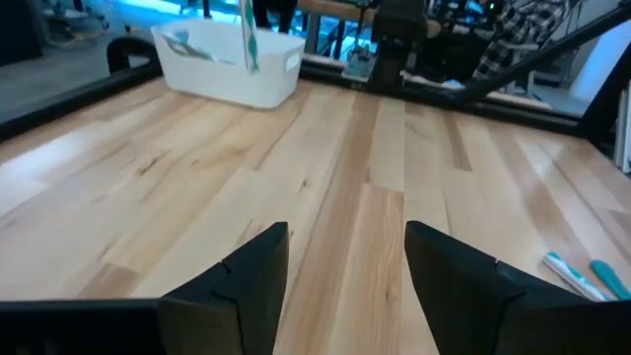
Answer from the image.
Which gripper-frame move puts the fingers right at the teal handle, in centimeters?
Go 24.2cm to the right, 11.4cm down and 14.3cm forward.
